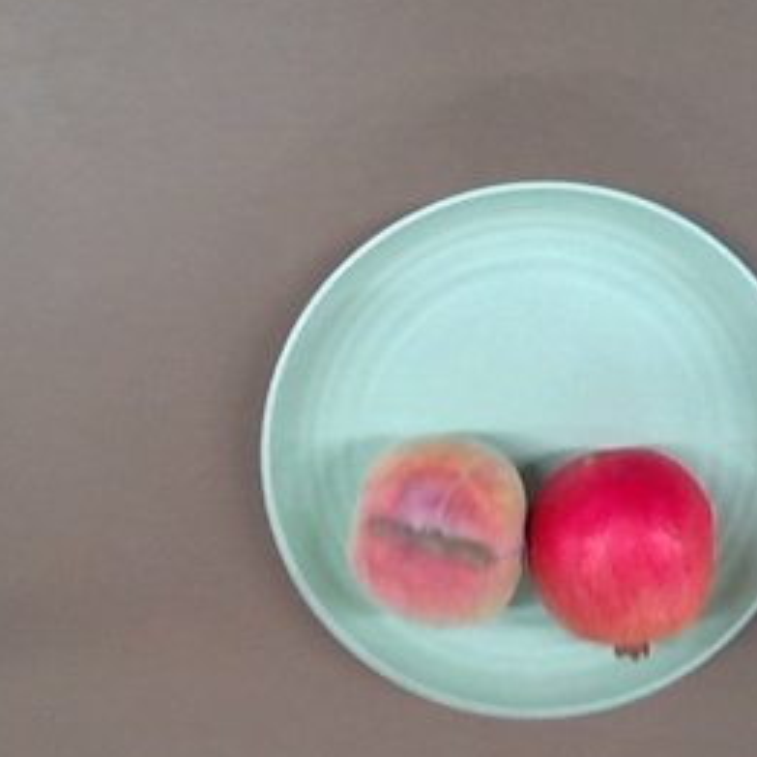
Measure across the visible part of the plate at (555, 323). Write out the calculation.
True span ≈ 22.5 cm
Edge pixels: (538, 184), (538, 717)
Span in the image = 717 - 184 = 533 px
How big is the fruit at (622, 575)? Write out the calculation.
True span ≈ 8.3 cm
Edge pixels: (622, 451), (622, 656)
Span in the image = 656 - 451 = 205 px
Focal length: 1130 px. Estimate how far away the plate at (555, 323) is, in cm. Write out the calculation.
Depth = focal length * true span / span in the image = 1130 * 22.5 / 533 = 47.7 cm
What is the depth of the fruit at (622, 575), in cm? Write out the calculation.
Depth = focal length * true span / span in the image = 1130 * 8.3 / 205 = 45.8 cm
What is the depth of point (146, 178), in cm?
45.8
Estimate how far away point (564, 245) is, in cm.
44.8
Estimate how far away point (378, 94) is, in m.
0.445
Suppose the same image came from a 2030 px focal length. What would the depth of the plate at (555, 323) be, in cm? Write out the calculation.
Depth = focal length * true span / span in the image = 2030 * 22.5 / 533 = 85.7 cm
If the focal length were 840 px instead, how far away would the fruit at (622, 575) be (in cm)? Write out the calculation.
Depth = focal length * true span / span in the image = 840 * 8.3 / 205 = 34.0 cm
